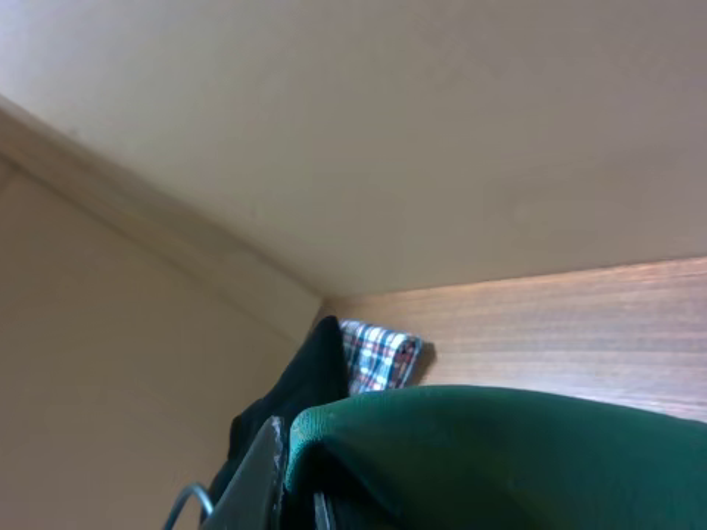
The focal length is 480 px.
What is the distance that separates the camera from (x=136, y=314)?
846mm

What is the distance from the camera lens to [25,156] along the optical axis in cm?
78.4

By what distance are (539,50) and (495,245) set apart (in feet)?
0.90

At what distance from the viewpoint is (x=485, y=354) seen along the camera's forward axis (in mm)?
593

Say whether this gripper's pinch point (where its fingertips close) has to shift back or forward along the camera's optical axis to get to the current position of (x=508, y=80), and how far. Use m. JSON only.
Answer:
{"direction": "forward", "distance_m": 0.273}

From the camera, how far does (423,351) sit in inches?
27.05

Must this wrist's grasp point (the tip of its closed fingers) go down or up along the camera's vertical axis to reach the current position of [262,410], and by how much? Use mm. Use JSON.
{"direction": "down", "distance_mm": 194}

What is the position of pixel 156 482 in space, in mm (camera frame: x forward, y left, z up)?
(806, 345, -382)

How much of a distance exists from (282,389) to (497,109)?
0.51m

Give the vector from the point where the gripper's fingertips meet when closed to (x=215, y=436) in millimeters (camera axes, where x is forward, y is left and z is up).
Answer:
(779, 249, -287)

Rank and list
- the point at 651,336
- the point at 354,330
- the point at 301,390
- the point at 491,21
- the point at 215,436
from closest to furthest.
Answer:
the point at 491,21 < the point at 651,336 < the point at 301,390 < the point at 354,330 < the point at 215,436

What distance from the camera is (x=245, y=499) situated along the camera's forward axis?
0.197ft

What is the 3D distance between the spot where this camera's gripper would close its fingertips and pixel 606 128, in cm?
36.8

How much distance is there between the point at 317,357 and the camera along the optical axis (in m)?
0.74

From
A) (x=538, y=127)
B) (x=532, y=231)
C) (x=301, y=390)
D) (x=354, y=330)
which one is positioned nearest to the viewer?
(x=538, y=127)

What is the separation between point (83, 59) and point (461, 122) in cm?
47.4

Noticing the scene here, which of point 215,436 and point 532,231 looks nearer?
point 532,231

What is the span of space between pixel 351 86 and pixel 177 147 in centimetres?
36.0

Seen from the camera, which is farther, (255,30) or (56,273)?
(56,273)

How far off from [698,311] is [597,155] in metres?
0.17

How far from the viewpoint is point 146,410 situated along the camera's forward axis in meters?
0.82

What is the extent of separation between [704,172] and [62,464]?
0.92m

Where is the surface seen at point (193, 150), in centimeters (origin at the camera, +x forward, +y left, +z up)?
(67.3, 23.2, 16.6)

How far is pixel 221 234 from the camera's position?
916 millimetres

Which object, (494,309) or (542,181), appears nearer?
(542,181)

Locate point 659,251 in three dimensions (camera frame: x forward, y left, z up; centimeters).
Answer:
(47.5, -28.5, 1.3)

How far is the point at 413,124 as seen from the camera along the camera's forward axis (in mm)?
449
